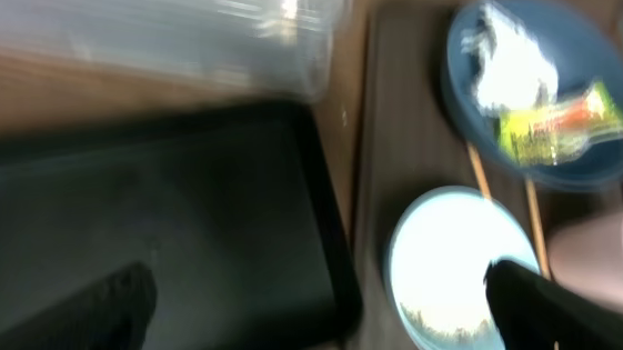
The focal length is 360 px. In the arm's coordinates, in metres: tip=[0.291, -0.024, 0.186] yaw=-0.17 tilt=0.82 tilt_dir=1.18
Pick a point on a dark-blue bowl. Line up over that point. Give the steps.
Dark-blue bowl: pixel (575, 45)
Going straight down, the gripper lands at: (259, 278)
Offset right in the image ≈ 0.306 m
Offset up in the image ≈ 0.228 m
Image right, in the arm's axes = (cos(yaw), sin(yaw)) = (cos(-0.17), sin(-0.17)) = (0.986, -0.169)
Image up, in the arm's axes = (-sin(yaw), cos(yaw)) = (0.169, 0.986)
Move = offset right × image right + offset up × image up = 0.306 × (0.986, -0.169) + 0.228 × (0.169, 0.986) = (0.340, 0.173) m
Goal = tip + move = (0.291, -0.024) + (0.340, 0.173) = (0.631, 0.149) m
Length of the move = √(0.340² + 0.173²) = 0.381 m
Lined up to begin with (within 0.02 m)? 0.381 ≥ 0.02, so no
